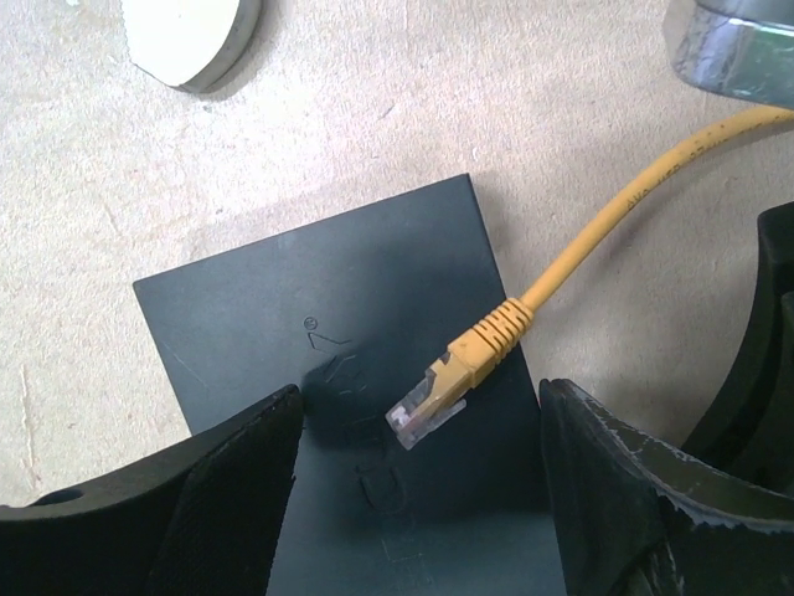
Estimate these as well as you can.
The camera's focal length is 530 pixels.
**Compute the depth of the yellow plug at <481, 347> in camera coordinates. [millimeters] Tell me briefly.**
Depth: 132 millimeters.

**which way to nudge the arm for the yellow plug at <481, 347>, left or right
Tell me briefly.**
Right, I think.

